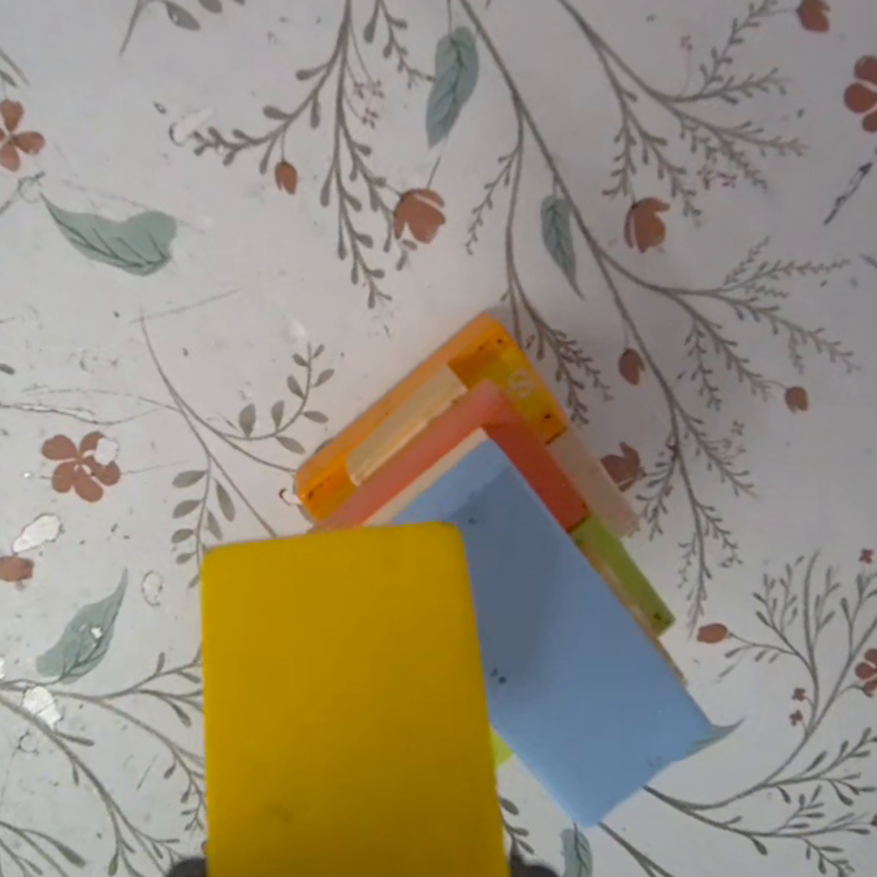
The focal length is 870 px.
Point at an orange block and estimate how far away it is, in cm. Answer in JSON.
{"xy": [482, 354], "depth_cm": 19.1}
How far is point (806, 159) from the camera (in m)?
0.203
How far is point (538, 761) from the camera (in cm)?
14.9
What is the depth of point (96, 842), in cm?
22.7
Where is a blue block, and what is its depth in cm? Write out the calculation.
Location: (595, 712)
Endpoints: (425, 492), (647, 781)
Apparent span = sqrt((647 - 425)^2 + (781 - 492)^2) = 364 px
Real span: about 6.2 cm
Depth = focal length * real span / apparent span = 870 * 6.2 / 364 = 14.8 cm
